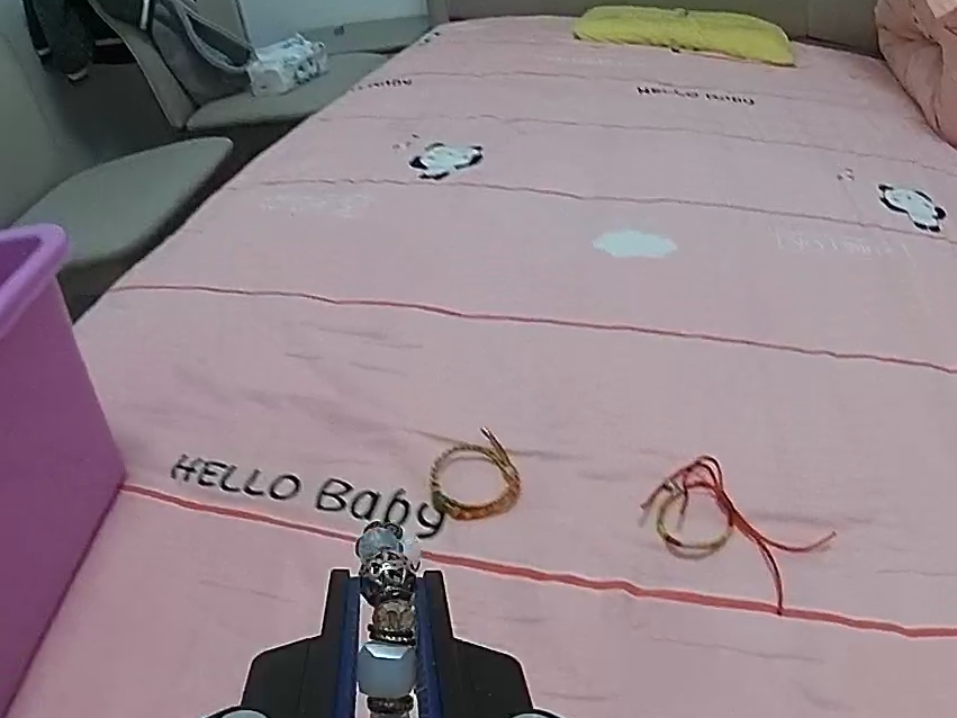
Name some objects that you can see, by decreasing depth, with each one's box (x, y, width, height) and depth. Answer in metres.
- grey chair: [91, 0, 295, 133]; 1.308 m
- white tissue pack: [246, 35, 81, 61]; 1.238 m
- yellow pillow: [574, 6, 221, 59]; 1.119 m
- red string bracelet: [642, 456, 194, 158]; 0.382 m

